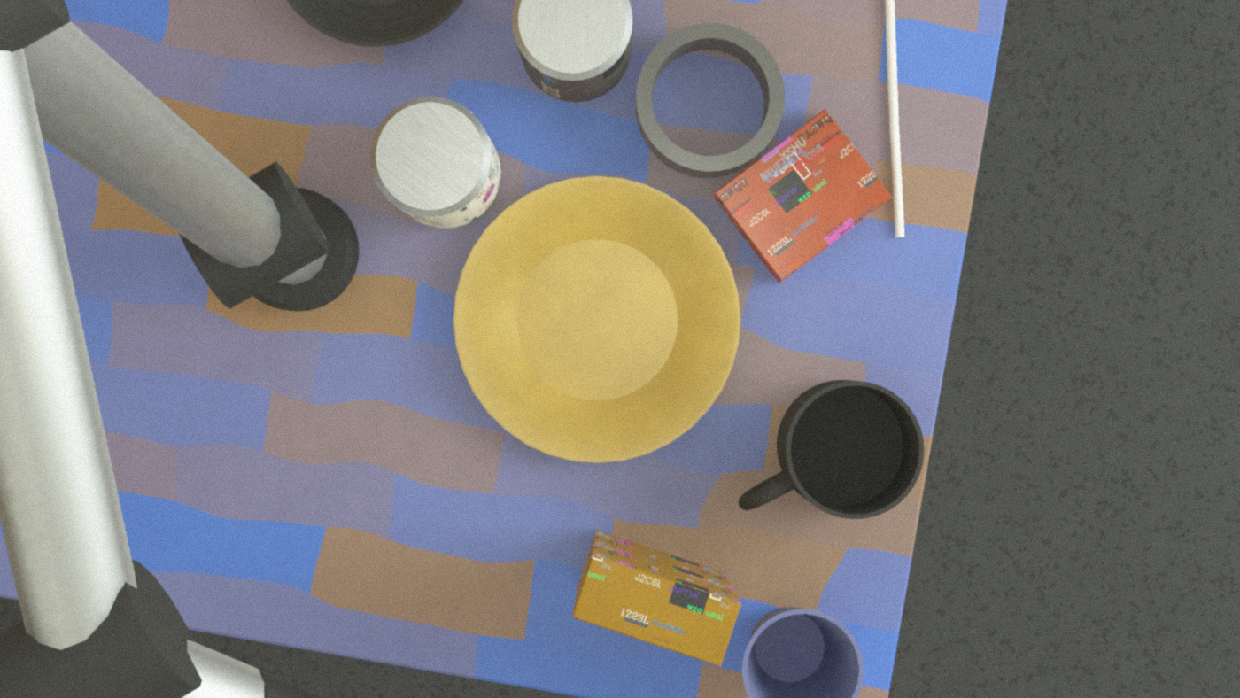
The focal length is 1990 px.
The spot at (1180,625) and the box at (656,598): which is further from the camera? the spot at (1180,625)
quick q: the spot at (1131,581) farther from cam than the cup at (802,656)? yes
Camera-to-can at (574,45) range? about 4.0 feet
